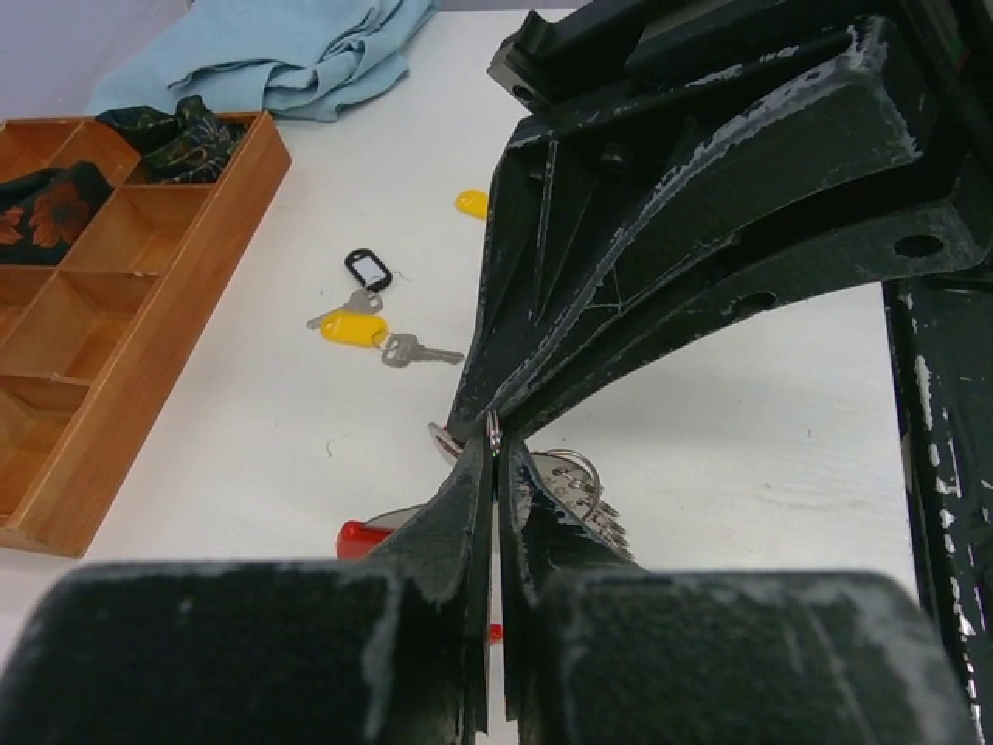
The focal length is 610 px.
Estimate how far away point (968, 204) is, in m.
0.099
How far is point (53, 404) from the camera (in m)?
0.377
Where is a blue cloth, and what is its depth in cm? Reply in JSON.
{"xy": [290, 58], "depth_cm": 52.8}
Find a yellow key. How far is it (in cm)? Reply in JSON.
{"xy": [343, 326], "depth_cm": 39.9}
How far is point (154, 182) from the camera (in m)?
0.447
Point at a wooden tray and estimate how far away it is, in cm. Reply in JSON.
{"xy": [101, 329], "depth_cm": 42.6}
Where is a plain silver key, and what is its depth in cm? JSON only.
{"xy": [401, 349], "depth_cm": 38.5}
